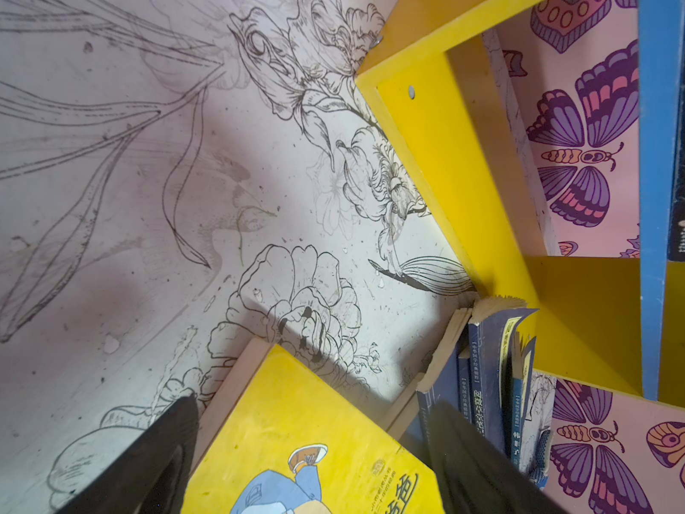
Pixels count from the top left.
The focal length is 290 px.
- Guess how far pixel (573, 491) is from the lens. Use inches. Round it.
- 26 in
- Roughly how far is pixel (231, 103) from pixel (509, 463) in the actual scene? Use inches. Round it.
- 6 in
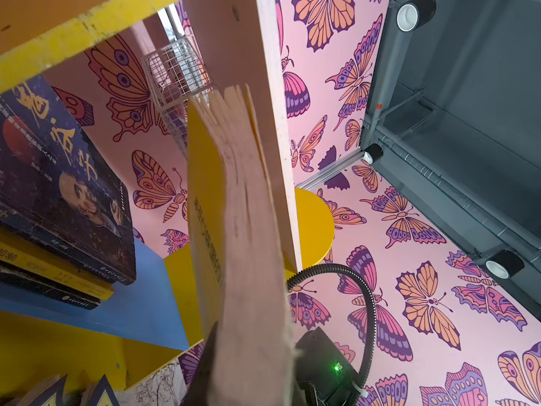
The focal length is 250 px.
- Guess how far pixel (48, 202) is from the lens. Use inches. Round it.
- 8 in
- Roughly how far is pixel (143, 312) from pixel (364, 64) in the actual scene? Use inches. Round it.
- 32 in
